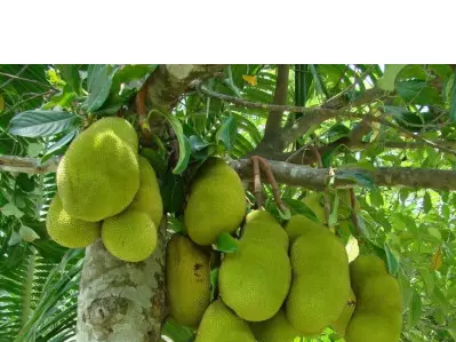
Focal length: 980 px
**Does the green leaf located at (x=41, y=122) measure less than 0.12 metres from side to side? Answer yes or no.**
yes

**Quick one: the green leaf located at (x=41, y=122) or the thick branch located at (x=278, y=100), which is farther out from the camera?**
the thick branch

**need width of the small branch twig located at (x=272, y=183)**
0.02 metres

